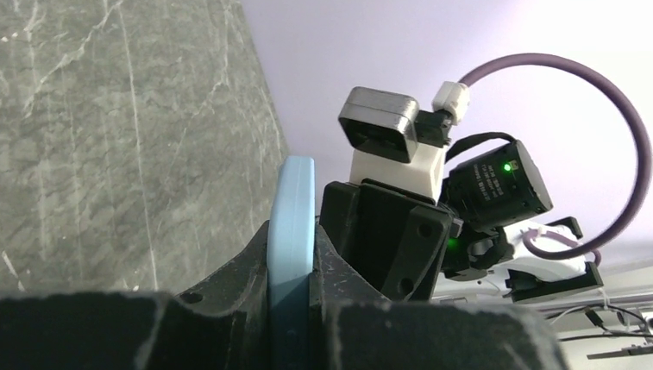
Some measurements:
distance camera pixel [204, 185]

18.8 inches

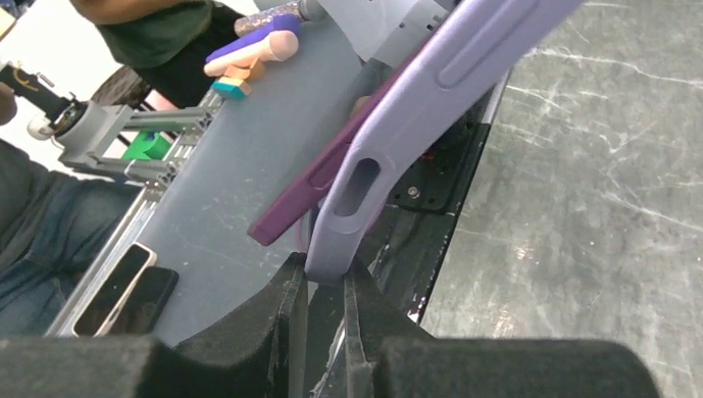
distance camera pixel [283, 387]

3.5 inches

